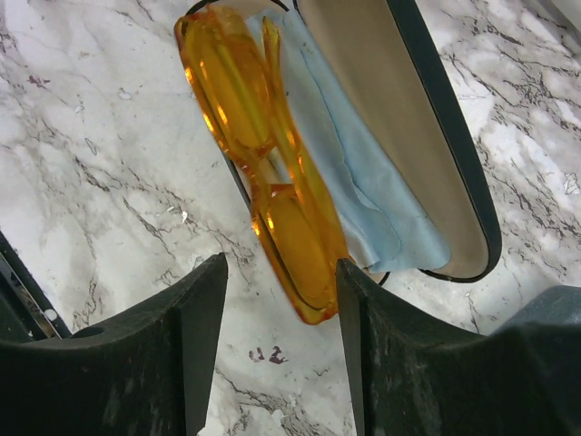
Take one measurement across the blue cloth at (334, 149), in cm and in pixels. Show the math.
Physical span: about 14.5 cm
Edges: (248, 18), (412, 268)
Span in pixels = sqrt((412 - 248)^2 + (268 - 18)^2) = 299 px
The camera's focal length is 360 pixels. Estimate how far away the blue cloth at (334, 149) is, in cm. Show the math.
Distance = focal length * physical span / span in pixels = 360 * 14.5 / 299 = 17.5 cm
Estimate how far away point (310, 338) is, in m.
0.197
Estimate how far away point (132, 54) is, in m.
0.212
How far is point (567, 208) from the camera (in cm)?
18.6
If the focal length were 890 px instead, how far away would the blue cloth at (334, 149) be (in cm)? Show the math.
Distance = focal length * physical span / span in pixels = 890 * 14.5 / 299 = 43.2 cm
